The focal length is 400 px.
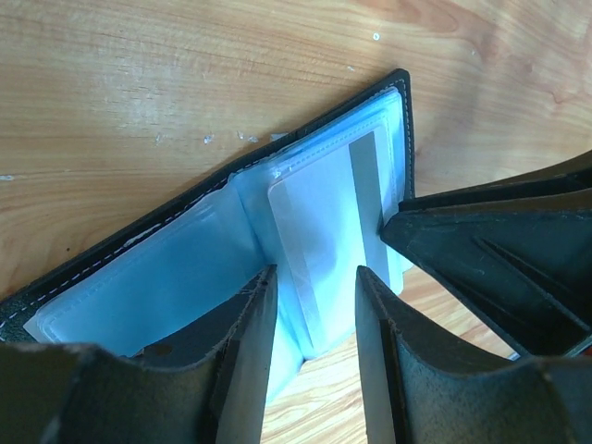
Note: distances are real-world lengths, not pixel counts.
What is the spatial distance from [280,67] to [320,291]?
83 millimetres

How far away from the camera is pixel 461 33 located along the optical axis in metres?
0.177

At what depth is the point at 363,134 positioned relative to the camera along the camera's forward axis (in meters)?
0.144

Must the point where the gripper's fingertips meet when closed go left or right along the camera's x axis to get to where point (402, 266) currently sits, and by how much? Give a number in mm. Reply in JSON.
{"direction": "right", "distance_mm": 46}

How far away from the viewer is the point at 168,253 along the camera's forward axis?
0.403ft

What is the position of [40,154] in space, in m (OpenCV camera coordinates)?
(-0.060, -0.016, 0.097)

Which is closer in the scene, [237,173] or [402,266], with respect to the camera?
[237,173]

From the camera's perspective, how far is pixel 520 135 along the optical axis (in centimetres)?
24.7

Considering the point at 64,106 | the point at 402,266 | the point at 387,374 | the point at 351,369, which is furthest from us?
the point at 351,369

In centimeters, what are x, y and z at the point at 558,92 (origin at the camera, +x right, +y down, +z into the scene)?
(17.9, -8.8, 26.1)

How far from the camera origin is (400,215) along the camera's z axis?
0.528ft

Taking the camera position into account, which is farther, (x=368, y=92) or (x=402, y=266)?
(x=402, y=266)

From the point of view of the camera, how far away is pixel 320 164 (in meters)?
0.136

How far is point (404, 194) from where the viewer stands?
0.177 metres

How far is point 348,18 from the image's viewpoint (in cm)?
13.7

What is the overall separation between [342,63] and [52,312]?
11.9 centimetres

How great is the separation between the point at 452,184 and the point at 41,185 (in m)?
0.189

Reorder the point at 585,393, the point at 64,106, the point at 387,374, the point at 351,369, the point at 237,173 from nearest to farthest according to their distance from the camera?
the point at 585,393 → the point at 387,374 → the point at 64,106 → the point at 237,173 → the point at 351,369

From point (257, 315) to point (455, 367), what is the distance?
5.2 centimetres

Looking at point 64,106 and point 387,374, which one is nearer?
point 387,374

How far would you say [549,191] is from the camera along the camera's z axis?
14.9 cm

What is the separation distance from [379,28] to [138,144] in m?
0.097

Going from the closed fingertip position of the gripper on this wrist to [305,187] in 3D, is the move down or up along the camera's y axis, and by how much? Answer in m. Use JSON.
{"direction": "up", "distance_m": 0.031}

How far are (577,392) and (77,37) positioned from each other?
11.1 cm

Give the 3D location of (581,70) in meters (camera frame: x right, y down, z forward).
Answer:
(0.203, -0.108, 0.272)

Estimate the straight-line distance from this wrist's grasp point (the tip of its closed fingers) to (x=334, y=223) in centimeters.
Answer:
2.0

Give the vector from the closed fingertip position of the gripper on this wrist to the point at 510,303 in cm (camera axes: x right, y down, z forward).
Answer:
(7.7, 1.3, 0.2)
